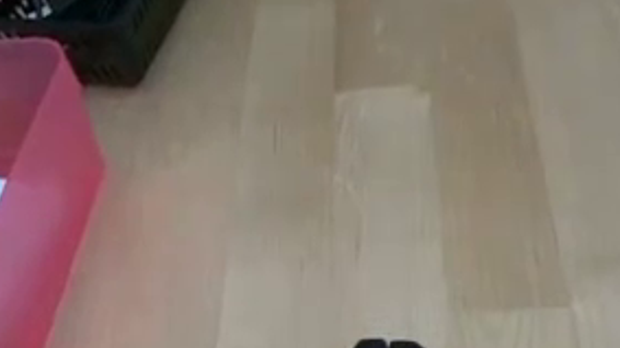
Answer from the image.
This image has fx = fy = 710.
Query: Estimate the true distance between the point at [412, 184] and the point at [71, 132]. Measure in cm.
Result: 15.4 centimeters
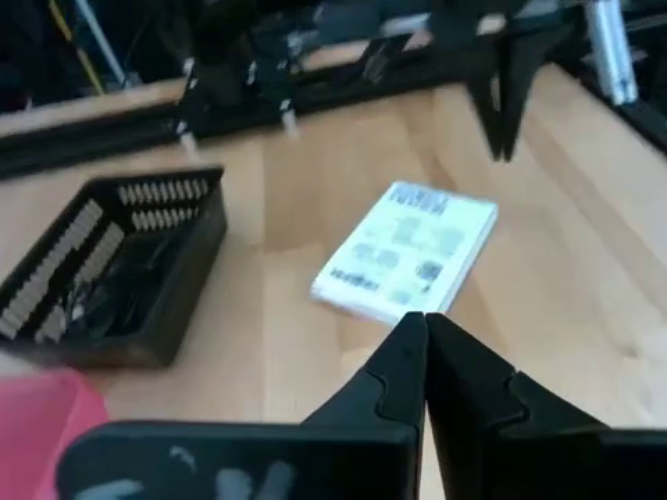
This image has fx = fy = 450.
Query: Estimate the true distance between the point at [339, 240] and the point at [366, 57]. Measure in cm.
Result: 25.5 centimeters
